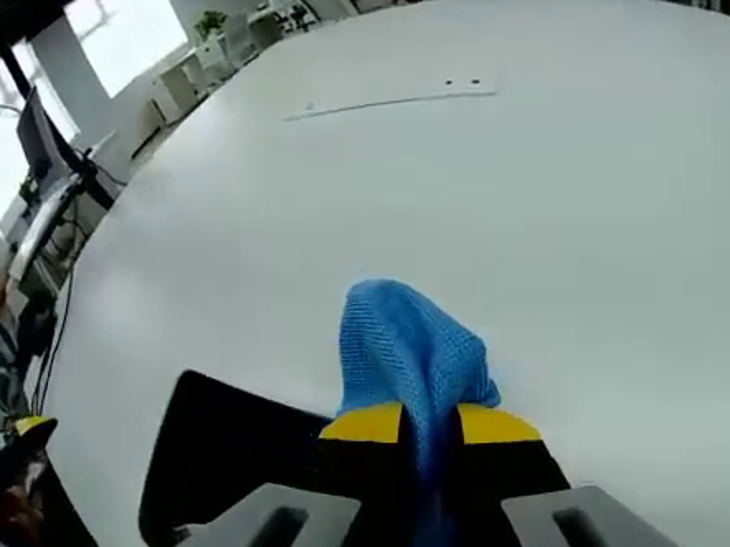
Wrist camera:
Operator: How far does the camera sit from point x=671, y=174?
Robot: Its depth is about 19.2 centimetres.
Operator: What's the distance from my viewpoint to point x=633, y=2?
Robot: Somewhere near 44.7 centimetres.
Operator: Where in the image do you see a wide white table, and how far from the camera (in cm)?
Robot: x=606, y=179, 21.4 centimetres
Operator: Point to the cloth.
Robot: x=408, y=344
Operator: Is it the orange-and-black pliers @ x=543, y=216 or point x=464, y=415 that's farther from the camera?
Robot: I don't see any orange-and-black pliers in this image.
